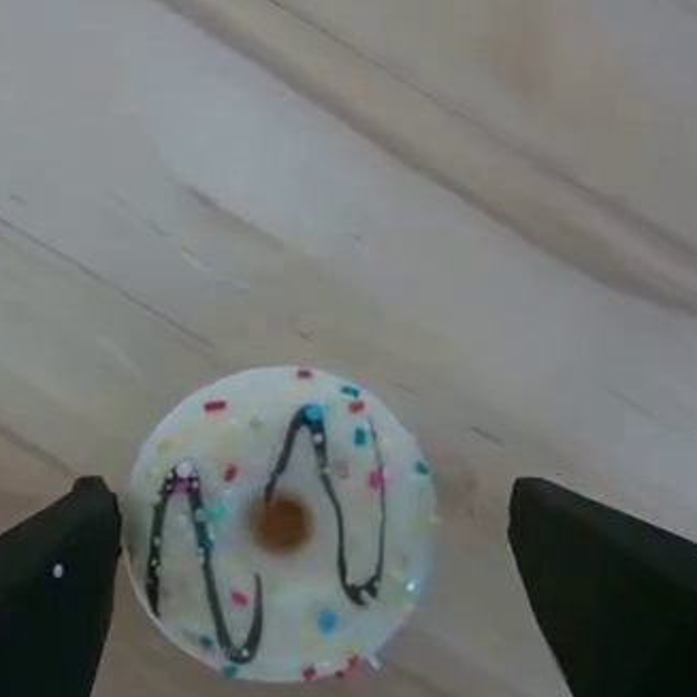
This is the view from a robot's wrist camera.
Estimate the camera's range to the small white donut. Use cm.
10.5
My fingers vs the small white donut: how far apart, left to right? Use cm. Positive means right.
-0.6
